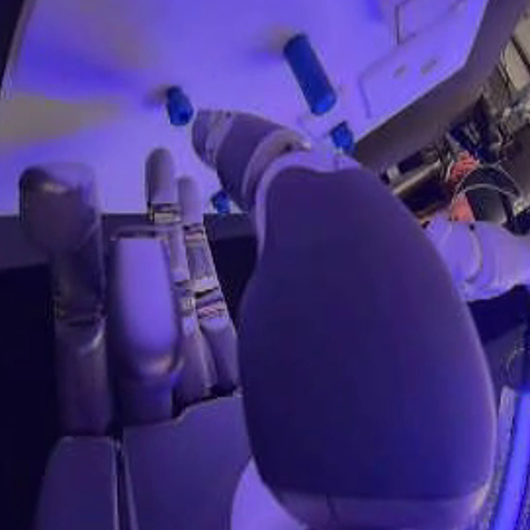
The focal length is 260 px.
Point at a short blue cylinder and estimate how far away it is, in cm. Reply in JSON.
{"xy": [313, 83], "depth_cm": 13.1}
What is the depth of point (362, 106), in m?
0.272
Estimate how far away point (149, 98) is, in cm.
13.4
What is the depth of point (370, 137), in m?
0.388
